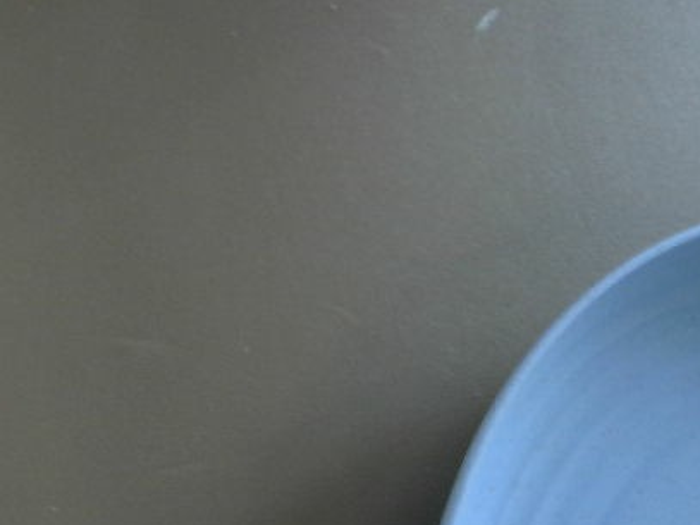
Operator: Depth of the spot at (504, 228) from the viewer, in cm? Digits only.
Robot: 19.9
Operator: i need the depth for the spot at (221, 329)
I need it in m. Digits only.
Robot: 0.177
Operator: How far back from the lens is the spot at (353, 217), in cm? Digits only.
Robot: 19.0
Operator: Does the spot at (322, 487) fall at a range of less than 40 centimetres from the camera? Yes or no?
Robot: Yes
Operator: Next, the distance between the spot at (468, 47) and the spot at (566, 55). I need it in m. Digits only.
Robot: 0.028
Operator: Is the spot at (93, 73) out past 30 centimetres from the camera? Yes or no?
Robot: No
